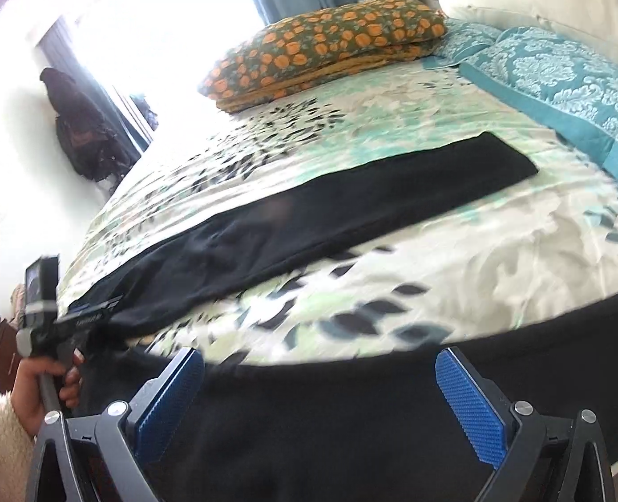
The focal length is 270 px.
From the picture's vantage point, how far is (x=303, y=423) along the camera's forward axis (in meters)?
0.183

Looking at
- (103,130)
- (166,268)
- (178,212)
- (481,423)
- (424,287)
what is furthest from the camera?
(103,130)

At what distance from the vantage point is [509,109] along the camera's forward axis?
1.344 ft

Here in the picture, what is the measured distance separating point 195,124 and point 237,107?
0.348 metres

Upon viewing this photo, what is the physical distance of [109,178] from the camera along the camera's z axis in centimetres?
216.1

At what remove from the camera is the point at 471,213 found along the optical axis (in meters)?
0.270

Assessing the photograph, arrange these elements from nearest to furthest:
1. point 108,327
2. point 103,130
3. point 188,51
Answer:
point 108,327
point 103,130
point 188,51

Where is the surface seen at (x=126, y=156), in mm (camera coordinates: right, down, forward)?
(-1778, -950, 2127)

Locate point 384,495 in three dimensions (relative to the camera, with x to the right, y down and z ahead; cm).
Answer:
(5.1, 16.7, 12.6)

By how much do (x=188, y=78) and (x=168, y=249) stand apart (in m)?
3.058

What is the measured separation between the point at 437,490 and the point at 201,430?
0.676 ft

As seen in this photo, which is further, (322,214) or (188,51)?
(188,51)

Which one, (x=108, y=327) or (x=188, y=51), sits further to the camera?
(x=188, y=51)

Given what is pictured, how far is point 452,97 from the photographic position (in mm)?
506

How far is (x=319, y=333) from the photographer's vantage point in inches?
9.46

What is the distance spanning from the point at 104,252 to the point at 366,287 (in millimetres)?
721

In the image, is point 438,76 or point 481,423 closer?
point 481,423

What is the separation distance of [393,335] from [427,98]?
1.889 ft

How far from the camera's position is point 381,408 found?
173 millimetres

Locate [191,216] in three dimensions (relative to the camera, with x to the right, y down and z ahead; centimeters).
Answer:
(-23.0, -6.9, 50.5)

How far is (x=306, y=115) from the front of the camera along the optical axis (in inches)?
28.33

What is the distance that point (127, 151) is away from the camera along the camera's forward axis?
7.041ft

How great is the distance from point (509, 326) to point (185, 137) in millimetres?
1307
